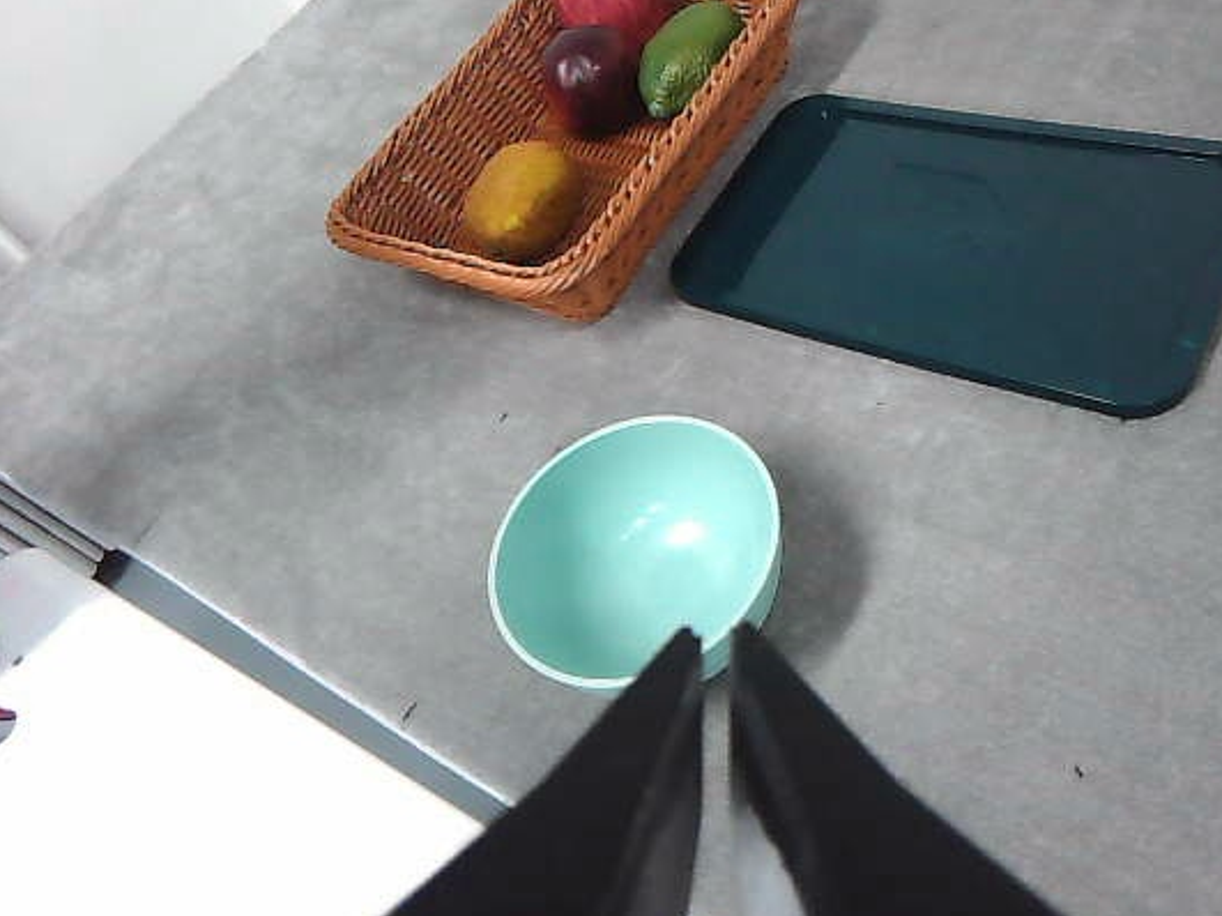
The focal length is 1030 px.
Q1. How long is the green fruit at x=689, y=44, measured along its longest visible side?
A1. 7.1 cm

Q2. How far does the camera sit from the green fruit at x=689, y=44?
A2. 58.5 cm

Q3. What distance separates the wicker basket from the camera?
A3. 61.1 cm

